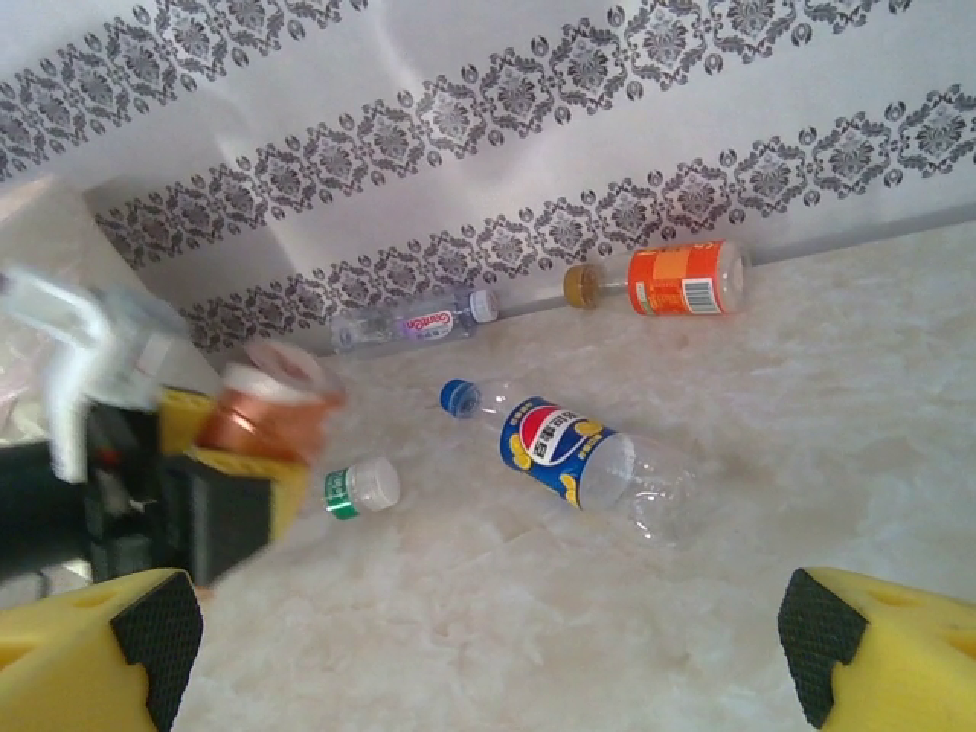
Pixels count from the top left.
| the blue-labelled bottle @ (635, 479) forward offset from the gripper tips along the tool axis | 25 centimeters. |
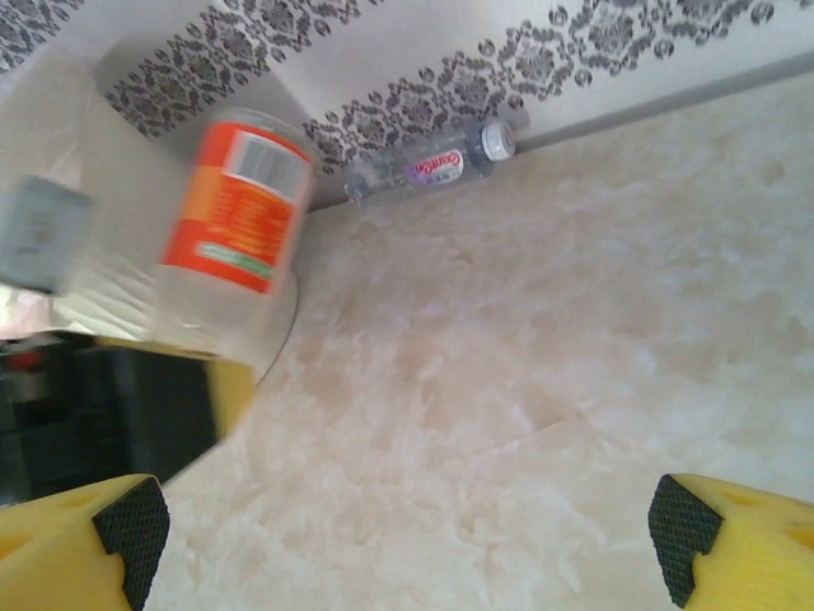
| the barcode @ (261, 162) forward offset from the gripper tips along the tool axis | 18 centimeters. |
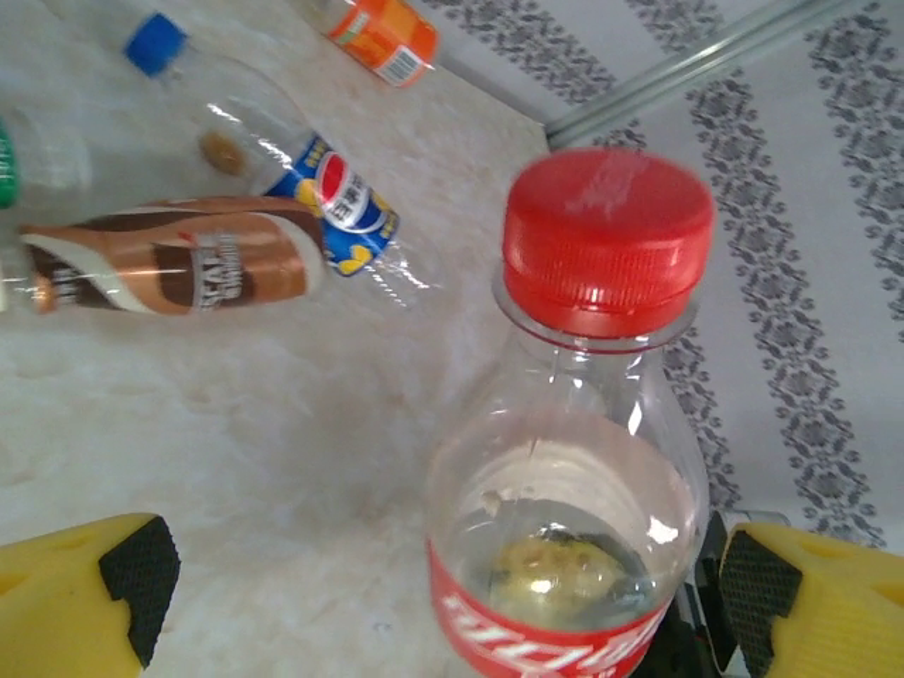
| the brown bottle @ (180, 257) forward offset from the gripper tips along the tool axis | 17 centimeters. |
